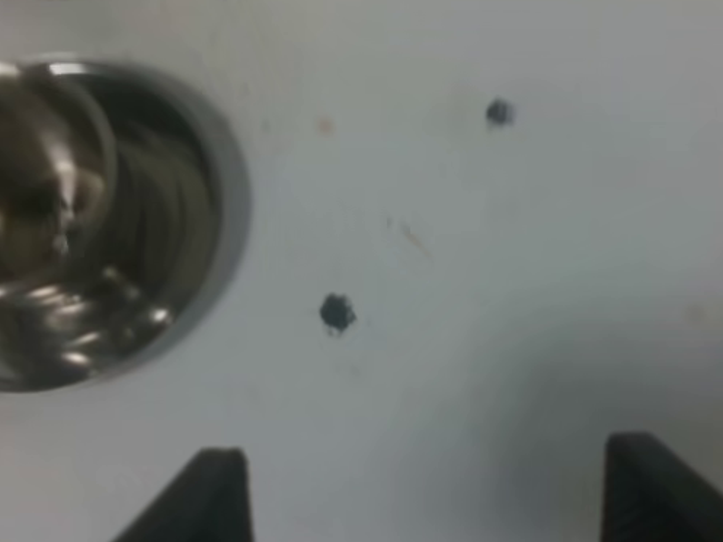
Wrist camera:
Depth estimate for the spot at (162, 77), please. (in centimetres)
25.5
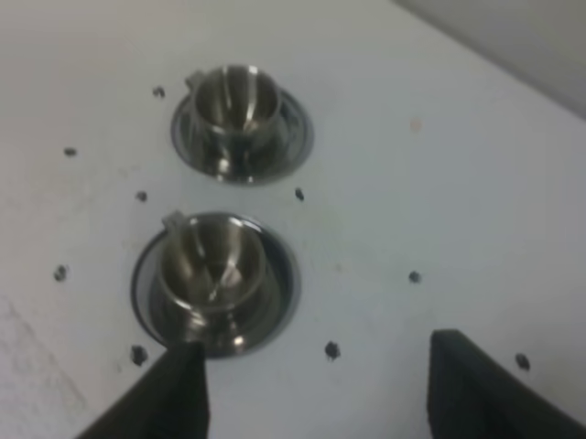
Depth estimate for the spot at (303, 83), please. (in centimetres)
42.5
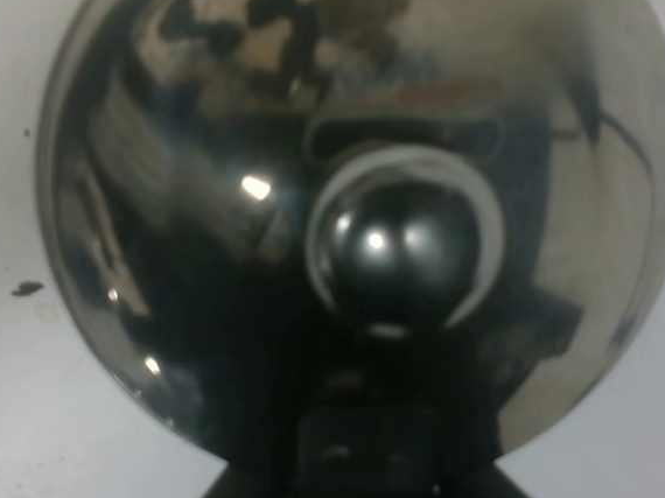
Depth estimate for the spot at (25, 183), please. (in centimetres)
20.3
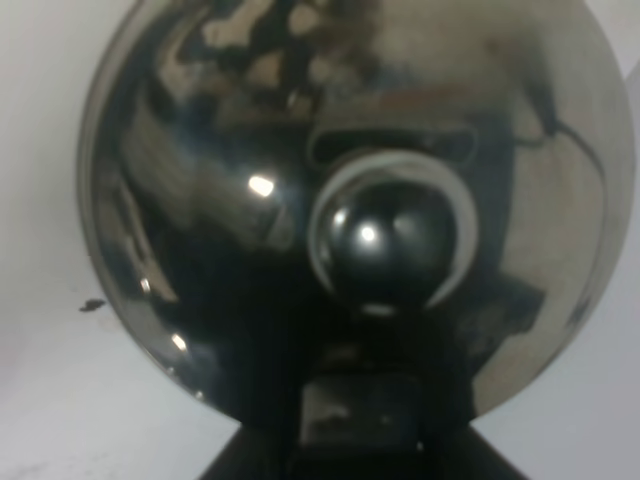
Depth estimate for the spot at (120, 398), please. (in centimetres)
30.4
